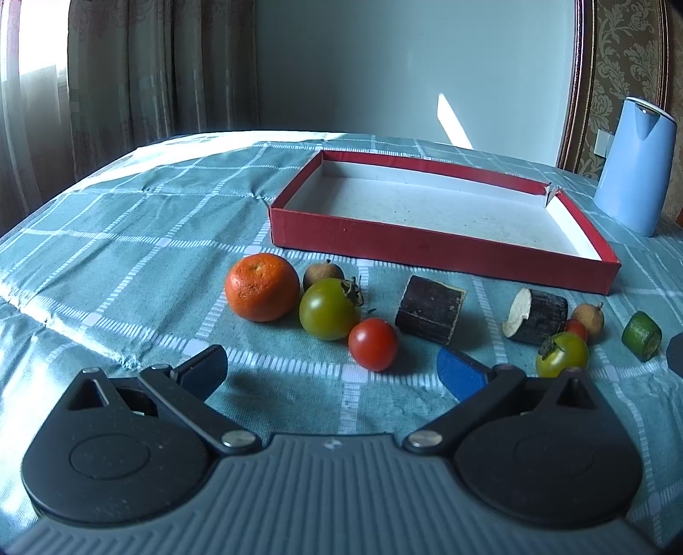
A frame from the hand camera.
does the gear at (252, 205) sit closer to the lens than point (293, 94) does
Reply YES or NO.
not visible
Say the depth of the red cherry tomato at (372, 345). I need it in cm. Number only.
15.2
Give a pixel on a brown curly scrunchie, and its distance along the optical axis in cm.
not in frame
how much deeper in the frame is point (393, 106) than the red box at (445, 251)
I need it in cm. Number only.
81.6
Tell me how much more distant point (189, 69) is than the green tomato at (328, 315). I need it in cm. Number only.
64.9
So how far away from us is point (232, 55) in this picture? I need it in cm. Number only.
100.5
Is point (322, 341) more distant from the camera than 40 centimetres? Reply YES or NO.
NO
